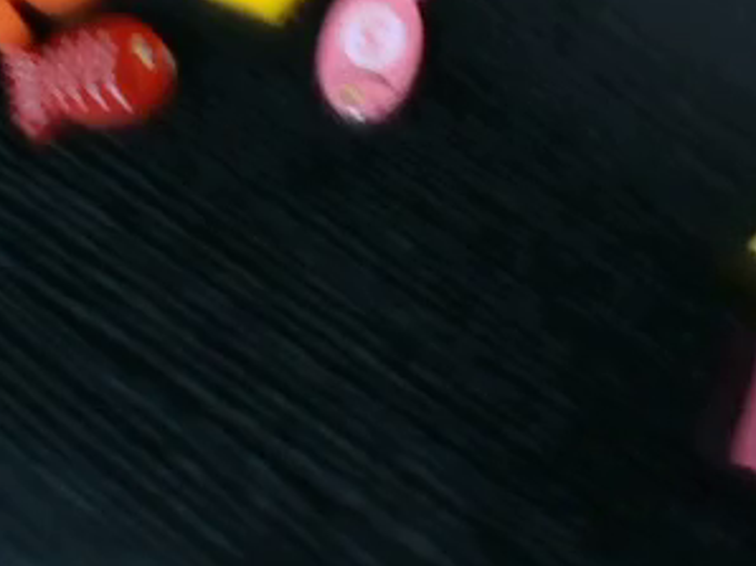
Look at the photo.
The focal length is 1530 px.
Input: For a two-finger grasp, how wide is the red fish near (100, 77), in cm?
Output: 2.5cm.
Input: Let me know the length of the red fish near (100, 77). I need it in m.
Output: 0.042m.
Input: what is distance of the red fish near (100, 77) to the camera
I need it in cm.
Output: 37.2cm.
